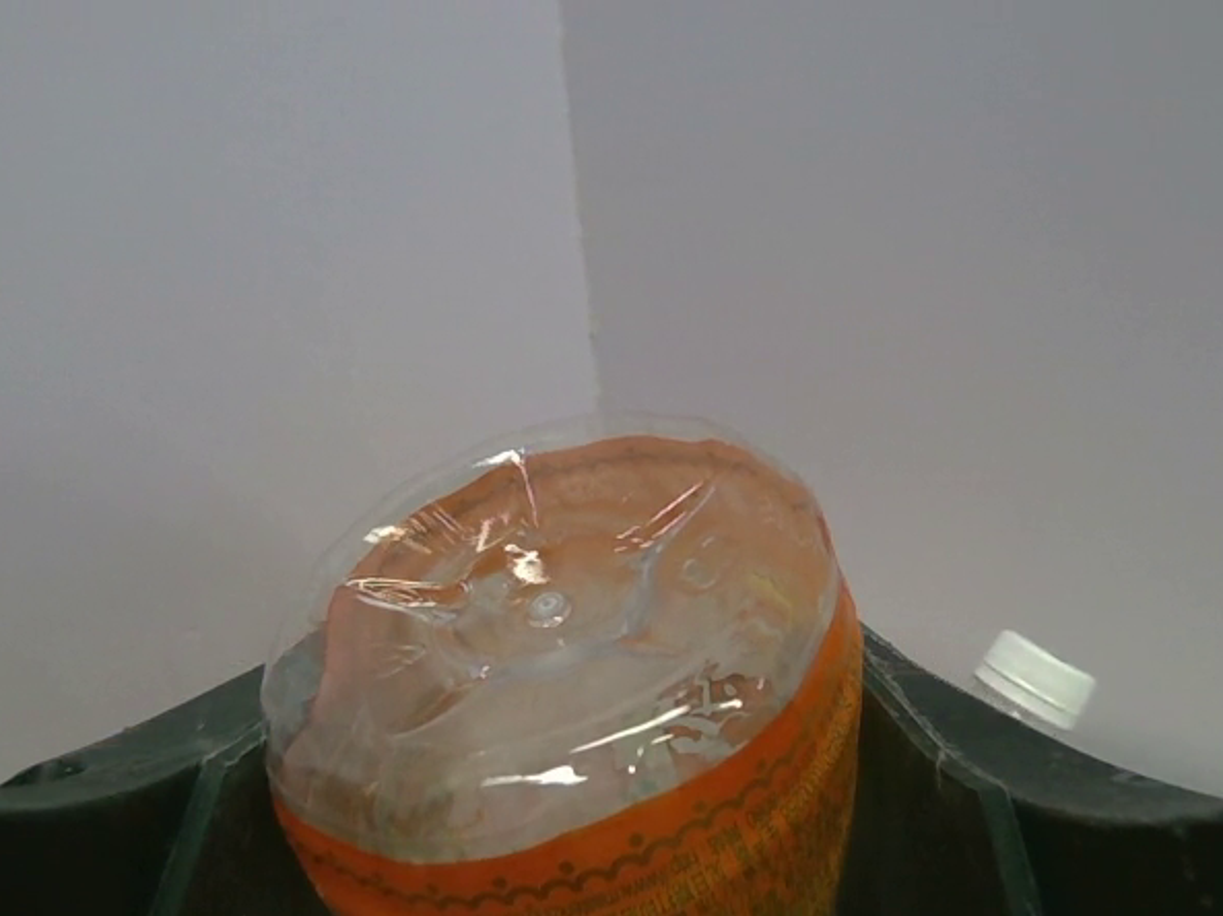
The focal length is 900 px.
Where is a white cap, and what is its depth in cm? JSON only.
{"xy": [1046, 685], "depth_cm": 59.7}
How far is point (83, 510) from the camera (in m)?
0.312
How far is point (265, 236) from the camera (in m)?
0.346
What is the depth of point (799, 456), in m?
0.578
